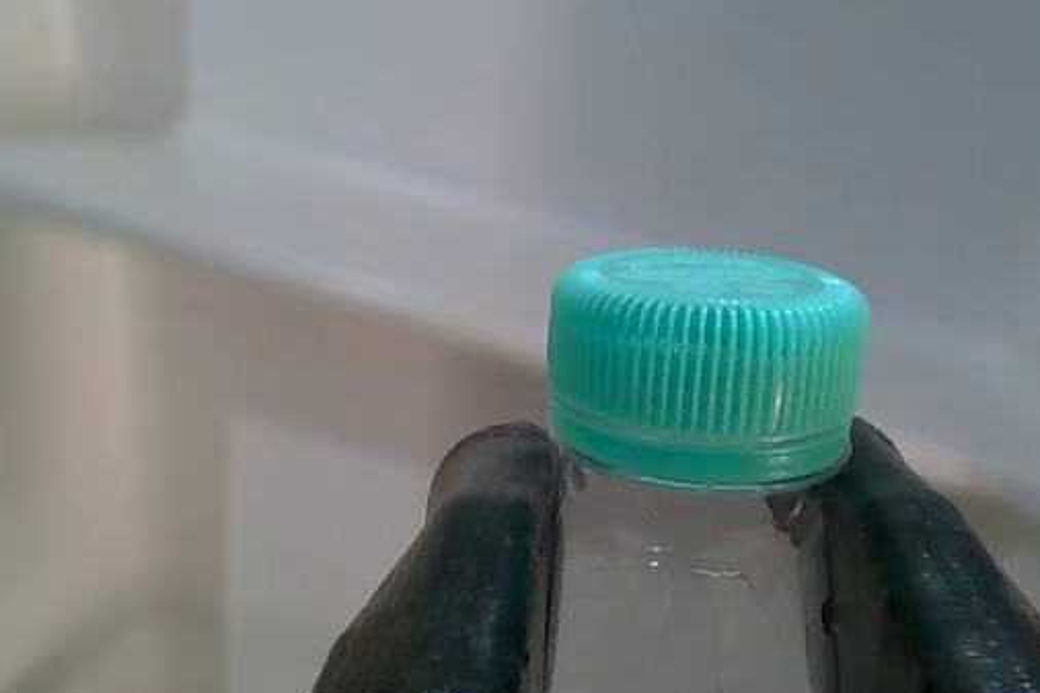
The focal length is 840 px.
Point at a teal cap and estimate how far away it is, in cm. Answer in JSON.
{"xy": [706, 360], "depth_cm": 7.3}
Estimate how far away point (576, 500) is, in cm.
8.5
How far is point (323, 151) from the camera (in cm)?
24.0
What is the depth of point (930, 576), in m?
0.066
